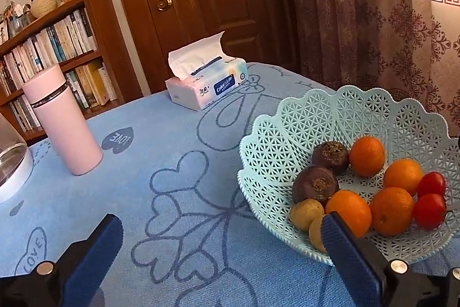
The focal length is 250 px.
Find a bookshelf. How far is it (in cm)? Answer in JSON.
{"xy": [55, 51], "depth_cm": 94.0}
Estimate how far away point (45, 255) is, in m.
0.21
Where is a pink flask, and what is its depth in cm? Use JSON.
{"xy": [63, 120], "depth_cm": 29.2}
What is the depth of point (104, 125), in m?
0.45
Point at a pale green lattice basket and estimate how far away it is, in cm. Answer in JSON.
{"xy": [325, 120], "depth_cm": 26.9}
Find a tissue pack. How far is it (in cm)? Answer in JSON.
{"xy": [208, 84], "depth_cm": 40.3}
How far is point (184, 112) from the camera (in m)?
0.42
